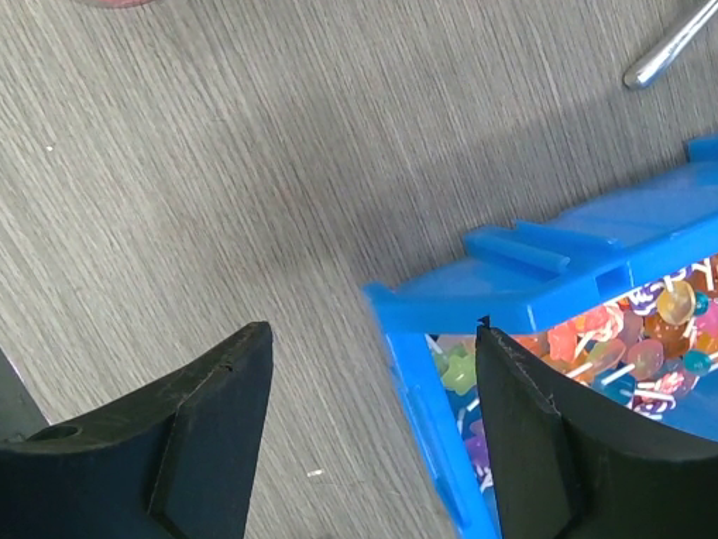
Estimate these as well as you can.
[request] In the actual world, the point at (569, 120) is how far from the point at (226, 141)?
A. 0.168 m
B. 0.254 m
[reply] A
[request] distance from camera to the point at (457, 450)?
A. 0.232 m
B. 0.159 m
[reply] A
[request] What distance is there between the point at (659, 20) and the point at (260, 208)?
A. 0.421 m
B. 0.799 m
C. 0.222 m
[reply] C
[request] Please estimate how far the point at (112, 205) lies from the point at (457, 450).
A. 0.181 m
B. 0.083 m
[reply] A
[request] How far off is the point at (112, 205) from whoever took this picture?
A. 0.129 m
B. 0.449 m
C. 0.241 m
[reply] C
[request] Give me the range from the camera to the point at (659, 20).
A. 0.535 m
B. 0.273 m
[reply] B
